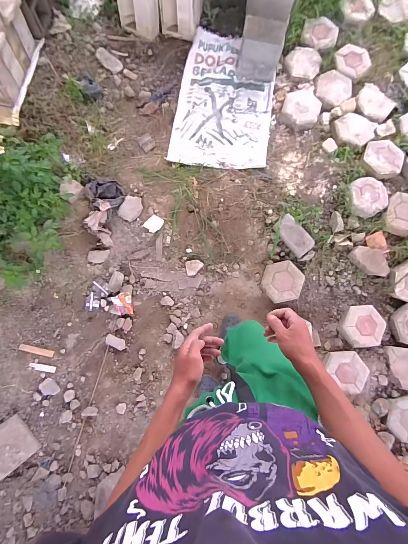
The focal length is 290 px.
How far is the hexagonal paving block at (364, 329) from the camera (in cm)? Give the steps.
Endpoints: (337, 326), (386, 326)
True size ≈ 23.5 cm
Apparent size = 386 - 337 = 49 px
Depth = focal length · true size / apparent size = 290 · 23.5 / 49 = 139.1 cm
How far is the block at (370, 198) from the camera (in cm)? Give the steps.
Endpoints: (368, 176), (368, 218)
True size ≈ 21.2 cm
Apparent size = 218 - 176 = 42 px
Depth = focal length · true size / apparent size = 290 · 21.2 / 42 = 146.4 cm
